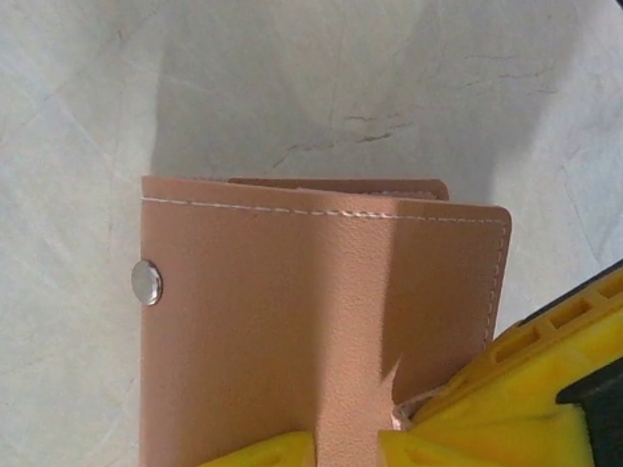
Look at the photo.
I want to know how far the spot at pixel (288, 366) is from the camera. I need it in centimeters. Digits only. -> 8.3
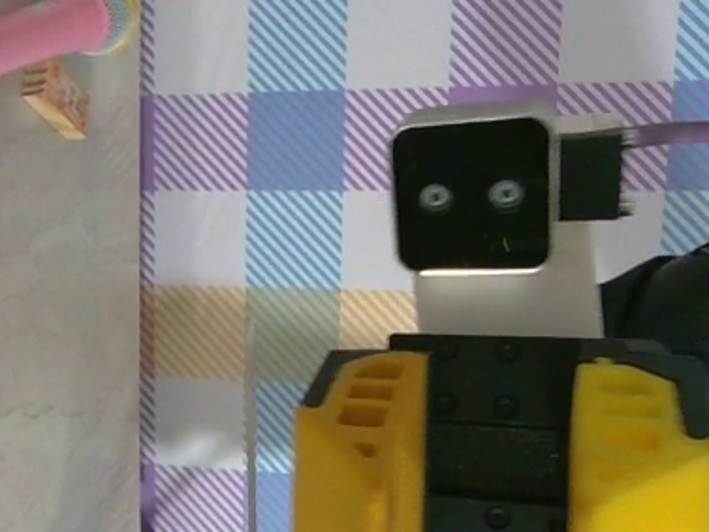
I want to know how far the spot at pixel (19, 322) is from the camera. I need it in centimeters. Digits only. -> 41.3
